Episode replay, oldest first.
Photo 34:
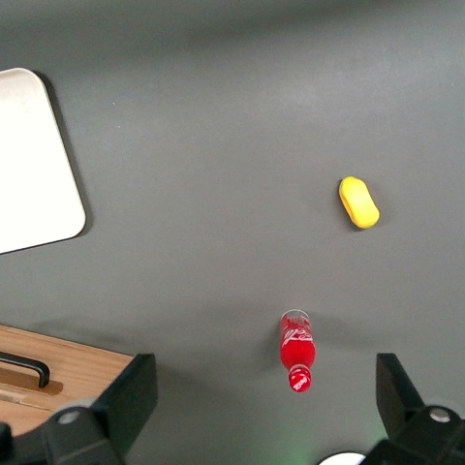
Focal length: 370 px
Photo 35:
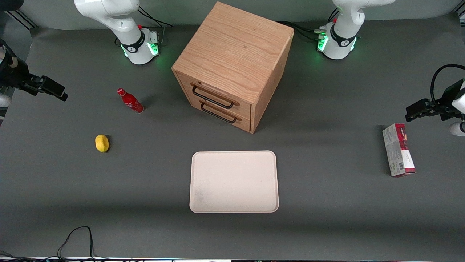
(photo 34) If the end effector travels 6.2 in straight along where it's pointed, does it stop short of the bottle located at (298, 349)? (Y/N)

Y

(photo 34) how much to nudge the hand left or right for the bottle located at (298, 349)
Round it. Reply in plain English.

1 in right to line up with the bottle located at (298, 349).

